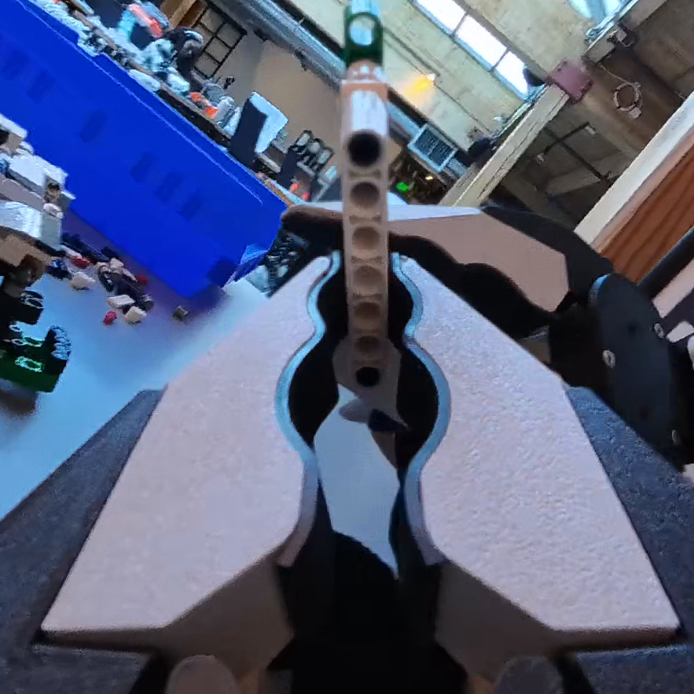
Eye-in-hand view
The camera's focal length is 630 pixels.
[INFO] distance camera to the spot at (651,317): 229 mm
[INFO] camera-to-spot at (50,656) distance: 64 mm
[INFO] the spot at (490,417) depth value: 90 mm
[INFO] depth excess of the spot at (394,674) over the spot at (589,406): 135 mm
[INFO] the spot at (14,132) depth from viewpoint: 285 mm
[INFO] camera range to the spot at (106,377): 319 mm
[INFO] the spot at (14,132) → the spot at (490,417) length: 277 mm
